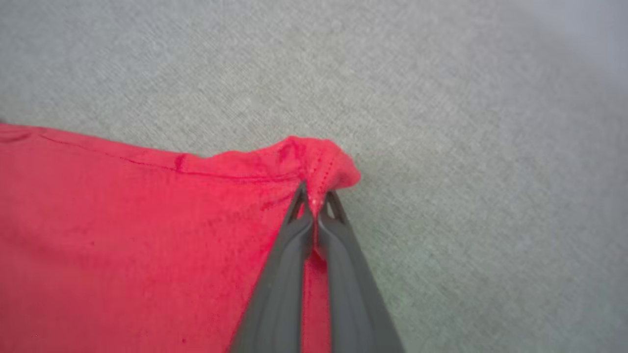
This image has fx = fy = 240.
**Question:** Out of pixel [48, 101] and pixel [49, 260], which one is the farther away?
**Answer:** pixel [48, 101]

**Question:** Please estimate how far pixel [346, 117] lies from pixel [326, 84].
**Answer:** approx. 2.5 cm

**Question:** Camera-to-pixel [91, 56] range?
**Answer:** approx. 14.4 cm

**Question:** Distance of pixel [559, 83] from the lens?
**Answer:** approx. 15.5 cm

